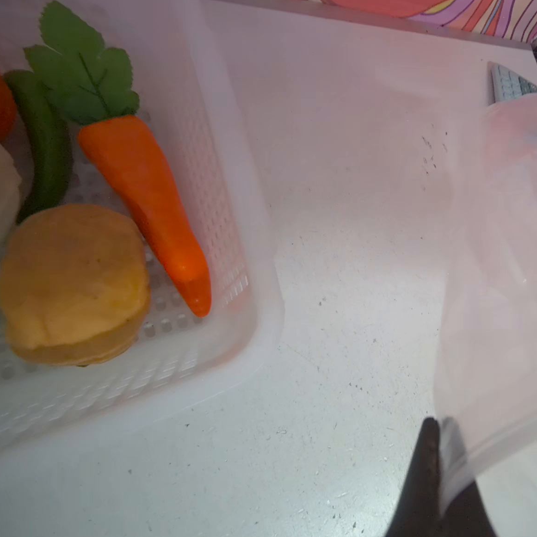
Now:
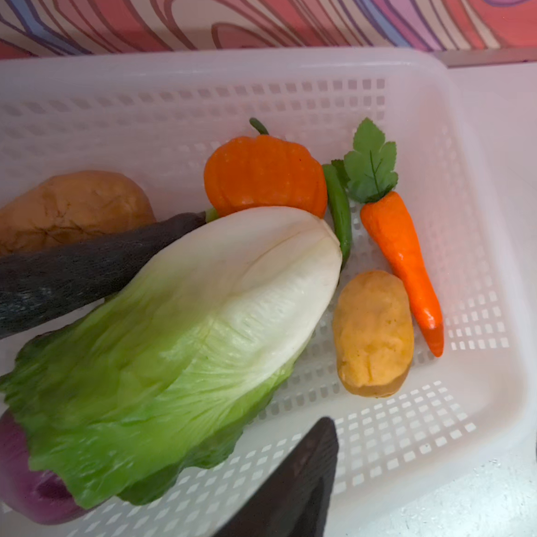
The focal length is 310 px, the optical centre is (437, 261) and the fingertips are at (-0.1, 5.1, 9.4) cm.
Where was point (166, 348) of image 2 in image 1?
out of view
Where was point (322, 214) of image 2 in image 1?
[3, 133]
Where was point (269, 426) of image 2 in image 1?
out of view
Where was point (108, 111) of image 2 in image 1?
out of view
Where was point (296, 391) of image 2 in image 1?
out of view
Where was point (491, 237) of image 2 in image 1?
[227, 159]
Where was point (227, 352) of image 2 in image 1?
out of view
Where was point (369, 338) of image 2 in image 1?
[44, 281]
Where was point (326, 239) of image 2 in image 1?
out of view
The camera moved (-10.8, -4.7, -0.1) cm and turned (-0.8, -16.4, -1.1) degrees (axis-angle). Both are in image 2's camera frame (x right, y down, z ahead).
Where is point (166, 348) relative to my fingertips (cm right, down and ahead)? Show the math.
Match in image 1: out of view, so can't triangulate
Estimated depth ≈ 16.0 cm
Right of the camera ≈ -14.0 cm
Down from the camera ≈ 4.2 cm
Offset = (right, down, depth) − fingertips = (-14.0, 4.2, 16.0) − (-0.1, 5.1, 9.4) = (-13.9, -0.9, 6.6) cm
If I closed now, would that point be between the fingertips? no
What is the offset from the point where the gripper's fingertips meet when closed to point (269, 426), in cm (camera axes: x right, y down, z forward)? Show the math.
Match in image 1: out of view, so can't triangulate
Estimated depth ≈ 24.6 cm
Right of the camera ≈ -13.3 cm
Down from the camera ≈ 12.3 cm
Offset = (right, down, depth) − fingertips = (-13.3, 12.3, 24.6) − (-0.1, 5.1, 9.4) = (-13.2, 7.2, 15.2) cm
If I closed now, would that point be between the fingertips? no
